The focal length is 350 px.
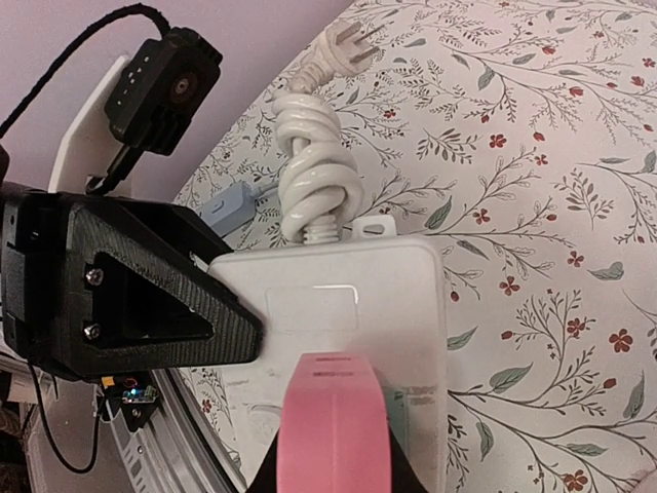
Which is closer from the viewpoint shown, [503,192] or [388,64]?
[503,192]

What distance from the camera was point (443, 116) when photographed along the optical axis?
324 millimetres

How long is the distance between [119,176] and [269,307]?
0.095m

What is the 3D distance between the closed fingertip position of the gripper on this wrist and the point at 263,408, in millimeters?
30

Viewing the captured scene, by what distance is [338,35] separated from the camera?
15.1cm

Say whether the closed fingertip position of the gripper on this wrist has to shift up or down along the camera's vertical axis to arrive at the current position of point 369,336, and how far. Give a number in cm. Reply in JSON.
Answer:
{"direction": "up", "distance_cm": 2.6}

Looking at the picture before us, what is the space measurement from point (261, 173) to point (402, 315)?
1.197ft

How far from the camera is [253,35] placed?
0.517 metres

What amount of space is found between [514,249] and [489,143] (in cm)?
10.7

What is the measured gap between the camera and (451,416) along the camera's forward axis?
21.1 cm

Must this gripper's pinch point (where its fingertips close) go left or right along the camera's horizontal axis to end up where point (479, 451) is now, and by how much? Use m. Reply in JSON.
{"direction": "right", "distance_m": 0.098}

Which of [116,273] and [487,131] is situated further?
[487,131]

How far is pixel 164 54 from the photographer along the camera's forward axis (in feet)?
0.368

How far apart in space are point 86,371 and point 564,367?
261mm

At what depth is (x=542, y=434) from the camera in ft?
0.571

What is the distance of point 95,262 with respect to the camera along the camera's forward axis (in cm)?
10.3

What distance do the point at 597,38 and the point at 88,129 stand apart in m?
0.465

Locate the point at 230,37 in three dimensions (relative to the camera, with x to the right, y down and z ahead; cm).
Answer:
(-16.4, -34.3, 49.4)

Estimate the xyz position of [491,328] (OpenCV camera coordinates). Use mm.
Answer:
(113, 58, 224)

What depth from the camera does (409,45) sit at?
404 millimetres

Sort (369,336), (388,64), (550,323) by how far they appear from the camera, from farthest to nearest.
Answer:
(388,64) > (550,323) > (369,336)

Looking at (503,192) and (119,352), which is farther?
(503,192)

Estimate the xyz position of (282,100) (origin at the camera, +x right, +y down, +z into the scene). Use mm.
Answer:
(-19, -57, 130)

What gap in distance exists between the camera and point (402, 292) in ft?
0.323

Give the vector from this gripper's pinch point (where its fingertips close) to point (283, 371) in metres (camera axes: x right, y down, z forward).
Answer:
(-0.016, -0.012, 0.014)

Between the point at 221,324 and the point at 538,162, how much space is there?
274mm

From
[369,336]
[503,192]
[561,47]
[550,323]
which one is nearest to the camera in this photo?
[369,336]
